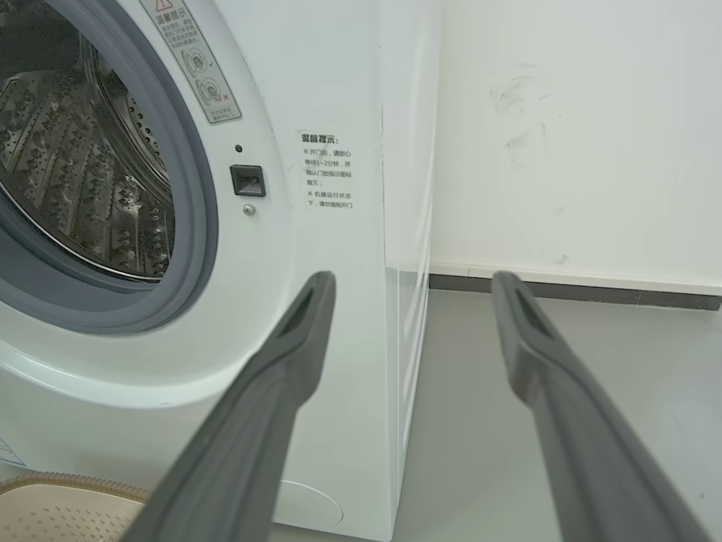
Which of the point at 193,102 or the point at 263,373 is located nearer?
the point at 263,373

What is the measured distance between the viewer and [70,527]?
0.51 m

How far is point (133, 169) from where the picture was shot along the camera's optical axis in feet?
2.29

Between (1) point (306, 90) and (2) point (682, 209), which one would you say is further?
(2) point (682, 209)

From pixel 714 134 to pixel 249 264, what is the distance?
34.15 inches

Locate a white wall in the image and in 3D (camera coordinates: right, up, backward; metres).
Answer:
[579, 119], at (0.423, 0.294, -0.724)

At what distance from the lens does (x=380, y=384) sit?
35.0 cm

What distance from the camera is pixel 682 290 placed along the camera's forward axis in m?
0.82

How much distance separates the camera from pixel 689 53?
621 mm

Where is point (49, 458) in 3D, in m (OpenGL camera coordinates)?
(-0.419, -0.254, -0.579)

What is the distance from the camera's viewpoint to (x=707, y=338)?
2.535ft

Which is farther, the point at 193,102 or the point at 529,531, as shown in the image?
the point at 529,531

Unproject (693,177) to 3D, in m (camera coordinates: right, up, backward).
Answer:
(0.661, 0.187, -0.715)

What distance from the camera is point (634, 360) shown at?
74.6cm

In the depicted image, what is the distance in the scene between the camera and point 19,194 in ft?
1.64

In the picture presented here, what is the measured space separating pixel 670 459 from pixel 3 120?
1.02m

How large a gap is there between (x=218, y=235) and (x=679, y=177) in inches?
33.81

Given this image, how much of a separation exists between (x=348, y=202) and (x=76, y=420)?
455 millimetres
